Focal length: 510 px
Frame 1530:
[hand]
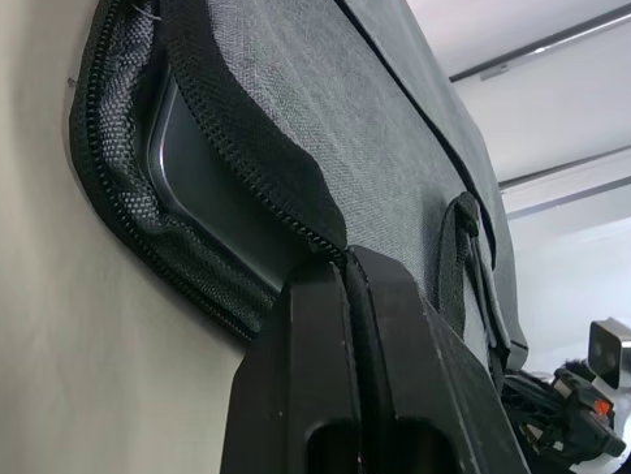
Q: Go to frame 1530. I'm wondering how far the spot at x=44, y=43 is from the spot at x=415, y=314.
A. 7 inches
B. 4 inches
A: B
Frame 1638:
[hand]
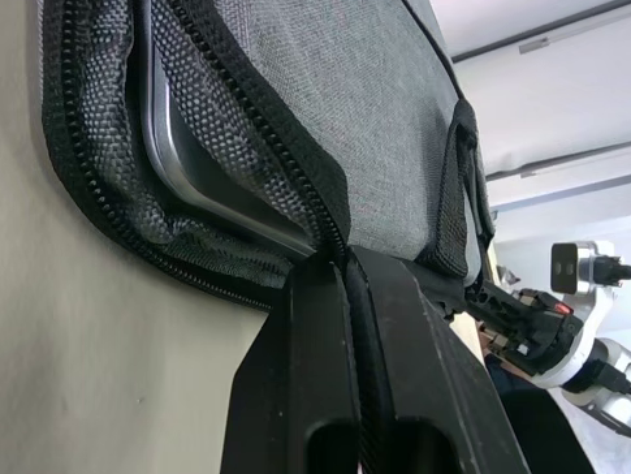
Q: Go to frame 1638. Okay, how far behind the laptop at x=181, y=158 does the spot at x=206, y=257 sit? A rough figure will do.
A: 1 inch.
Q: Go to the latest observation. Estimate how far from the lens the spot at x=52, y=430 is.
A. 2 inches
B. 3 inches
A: B
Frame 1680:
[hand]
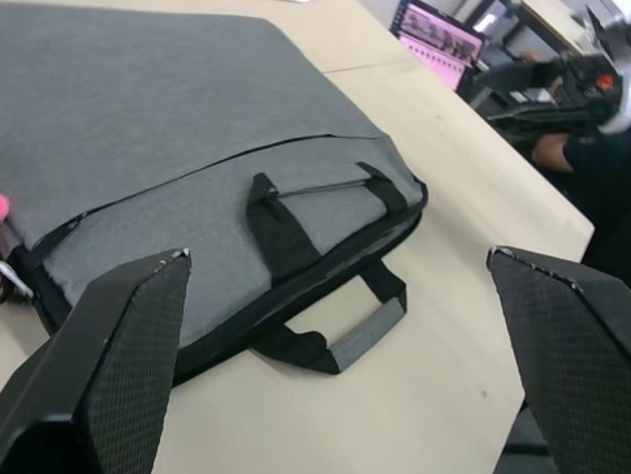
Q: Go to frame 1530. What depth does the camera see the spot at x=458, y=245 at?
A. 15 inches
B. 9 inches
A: B
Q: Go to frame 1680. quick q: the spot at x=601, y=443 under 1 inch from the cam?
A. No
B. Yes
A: A
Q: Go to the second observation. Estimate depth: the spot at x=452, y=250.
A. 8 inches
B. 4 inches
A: A
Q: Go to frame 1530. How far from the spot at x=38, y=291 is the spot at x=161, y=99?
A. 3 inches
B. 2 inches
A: B
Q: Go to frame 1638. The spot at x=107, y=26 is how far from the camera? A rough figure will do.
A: 3 inches.
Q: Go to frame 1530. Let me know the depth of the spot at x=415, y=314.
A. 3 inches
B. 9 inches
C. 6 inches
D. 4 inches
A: A
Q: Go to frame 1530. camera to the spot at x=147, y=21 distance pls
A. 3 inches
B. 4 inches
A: B
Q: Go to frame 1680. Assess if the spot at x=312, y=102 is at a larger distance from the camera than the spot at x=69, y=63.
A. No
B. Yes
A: B
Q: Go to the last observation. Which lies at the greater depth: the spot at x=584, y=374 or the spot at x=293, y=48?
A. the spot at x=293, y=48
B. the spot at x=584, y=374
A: A
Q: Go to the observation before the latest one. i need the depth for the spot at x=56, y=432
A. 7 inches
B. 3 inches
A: B
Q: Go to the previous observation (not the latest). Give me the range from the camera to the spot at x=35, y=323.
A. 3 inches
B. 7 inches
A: A
